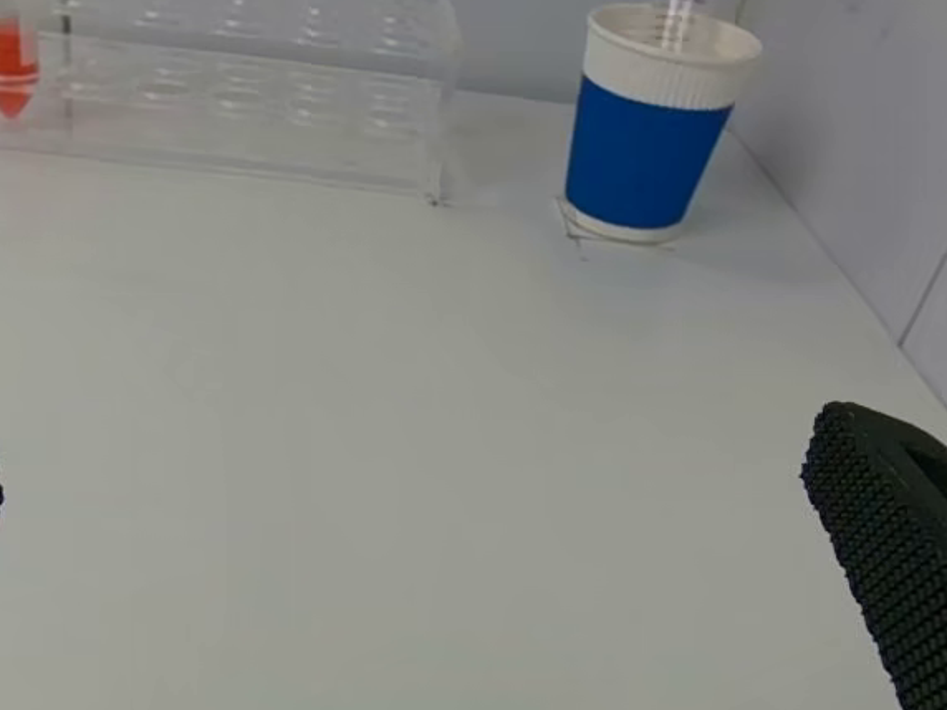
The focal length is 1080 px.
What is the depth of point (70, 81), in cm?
51.2
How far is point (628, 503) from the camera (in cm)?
35.4
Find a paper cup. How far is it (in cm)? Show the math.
Pixel: (661, 91)
Endpoints: (644, 242), (673, 49)
Span in pixels = √((673 - 644)² + (242 - 49)²) = 195 px
Actual span ≈ 8.8 cm
Depth = focal length · actual span / span in pixels = 1080 · 8.8 / 195 = 48.7 cm
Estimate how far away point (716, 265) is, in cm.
50.4
